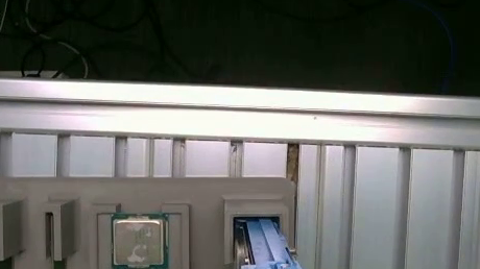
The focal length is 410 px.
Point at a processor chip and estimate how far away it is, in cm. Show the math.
Location: (138, 234)
Edges: (113, 241), (166, 241)
Span in pixels = 166 - 113 = 53 px
Physical span ≈ 3.5 cm
Depth = focal length × physical span / span in pixels = 410 × 3.5 / 53 = 27.1 cm
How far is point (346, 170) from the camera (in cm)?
29.4
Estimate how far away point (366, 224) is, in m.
0.296
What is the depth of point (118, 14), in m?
1.099
